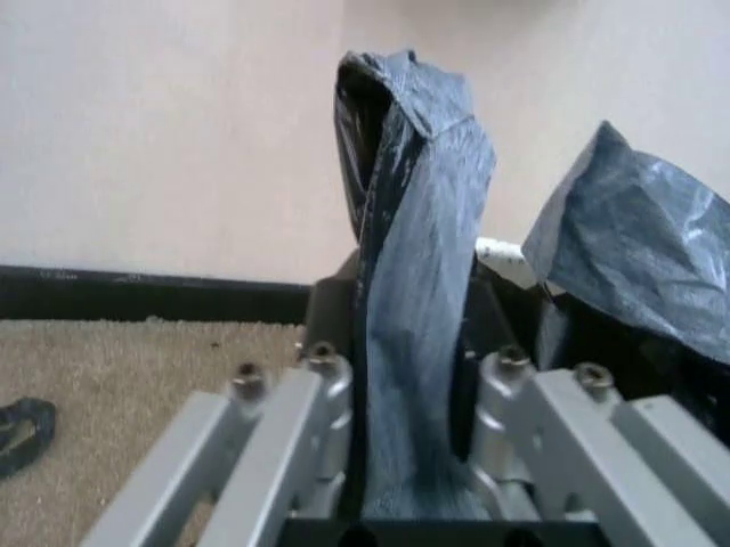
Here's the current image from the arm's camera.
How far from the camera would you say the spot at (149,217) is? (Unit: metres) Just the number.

0.395

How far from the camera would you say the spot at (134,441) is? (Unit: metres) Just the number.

0.364

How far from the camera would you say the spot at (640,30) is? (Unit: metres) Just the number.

0.430

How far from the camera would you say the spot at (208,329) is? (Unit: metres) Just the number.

0.469

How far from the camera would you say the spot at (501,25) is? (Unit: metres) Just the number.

0.388

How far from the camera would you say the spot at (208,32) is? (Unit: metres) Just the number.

0.325

